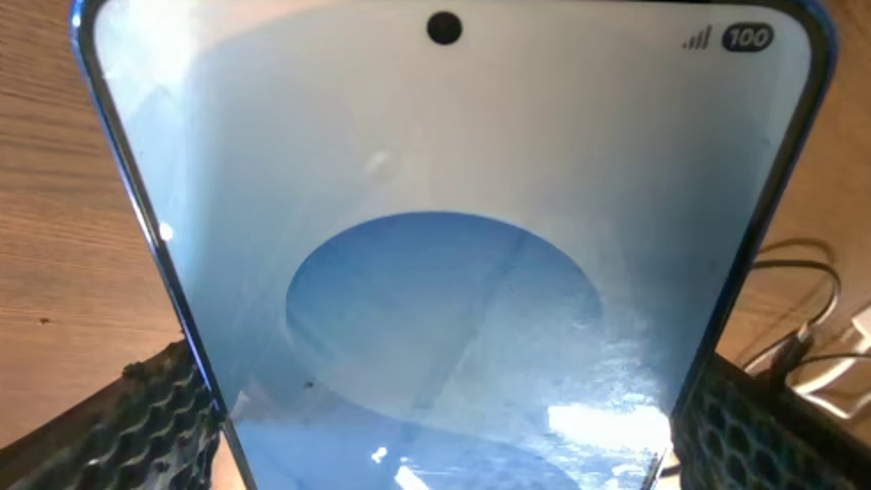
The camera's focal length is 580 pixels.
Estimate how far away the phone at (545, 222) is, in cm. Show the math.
Actual span ≈ 7.6 cm
Edge pixels: (141, 222), (767, 222)
Span in pixels = 767 - 141 = 626 px
Depth = focal length · actual span / span in pixels = 580 · 7.6 / 626 = 7.0 cm
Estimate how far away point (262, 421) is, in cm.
9.2
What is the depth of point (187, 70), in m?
0.06
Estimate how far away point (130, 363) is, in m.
0.23
